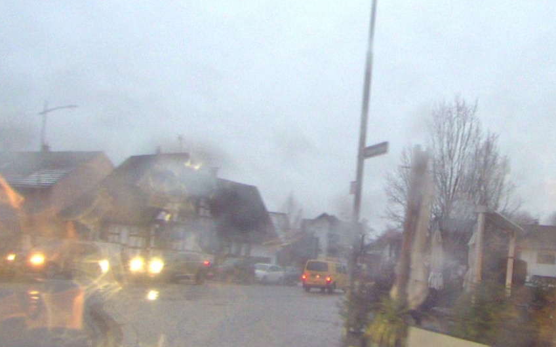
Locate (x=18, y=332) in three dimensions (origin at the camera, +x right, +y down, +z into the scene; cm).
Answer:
(-351, 212, 916)

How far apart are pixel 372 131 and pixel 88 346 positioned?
5122 millimetres

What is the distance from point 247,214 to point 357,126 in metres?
54.0

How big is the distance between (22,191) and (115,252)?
1926 centimetres

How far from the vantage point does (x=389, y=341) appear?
862cm

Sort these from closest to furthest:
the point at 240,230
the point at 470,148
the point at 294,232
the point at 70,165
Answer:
the point at 470,148
the point at 294,232
the point at 70,165
the point at 240,230

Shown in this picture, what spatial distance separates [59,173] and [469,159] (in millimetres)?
39707

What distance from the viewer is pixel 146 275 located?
28.5 metres

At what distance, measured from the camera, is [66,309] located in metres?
13.5

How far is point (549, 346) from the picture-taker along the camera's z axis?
758 cm

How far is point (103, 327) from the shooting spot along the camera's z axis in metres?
10.9

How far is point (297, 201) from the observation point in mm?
53745

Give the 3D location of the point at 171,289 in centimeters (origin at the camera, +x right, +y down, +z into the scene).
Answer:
(-456, 488, 2844)

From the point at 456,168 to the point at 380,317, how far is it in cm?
1909

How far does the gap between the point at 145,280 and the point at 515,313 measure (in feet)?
73.6

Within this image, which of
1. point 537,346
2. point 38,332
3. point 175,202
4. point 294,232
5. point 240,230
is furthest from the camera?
point 240,230

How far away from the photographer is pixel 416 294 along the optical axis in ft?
30.4

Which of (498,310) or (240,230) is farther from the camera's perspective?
(240,230)

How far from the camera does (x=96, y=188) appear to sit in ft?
180

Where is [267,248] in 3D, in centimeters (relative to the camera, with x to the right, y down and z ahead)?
(-95, 725, 6504)

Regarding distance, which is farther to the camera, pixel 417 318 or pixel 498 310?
pixel 417 318

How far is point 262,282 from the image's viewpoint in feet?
157

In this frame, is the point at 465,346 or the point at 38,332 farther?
the point at 38,332
